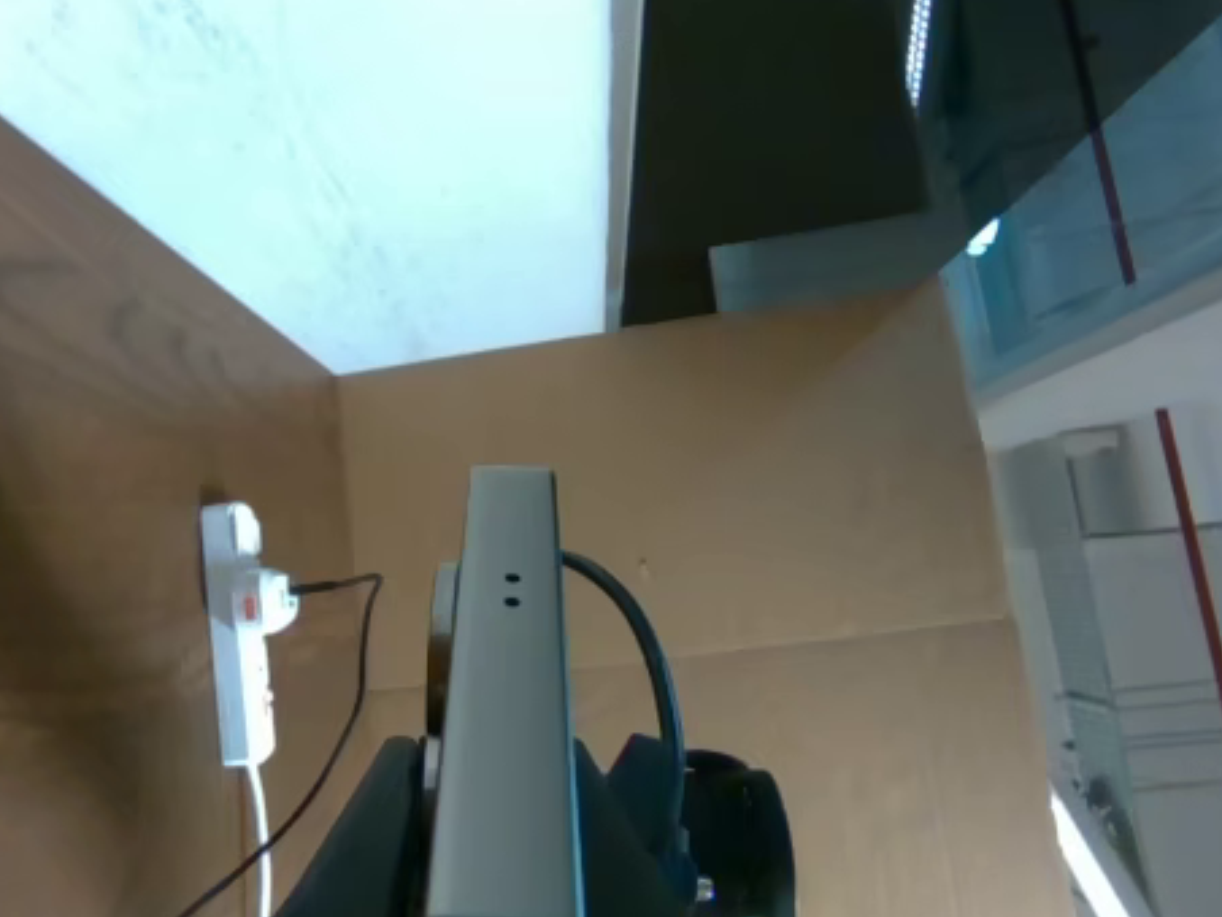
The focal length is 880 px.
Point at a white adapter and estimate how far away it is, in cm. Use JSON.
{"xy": [252, 604], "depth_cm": 67.2}
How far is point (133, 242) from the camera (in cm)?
65.1
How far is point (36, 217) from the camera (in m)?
0.528
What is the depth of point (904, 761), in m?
0.986
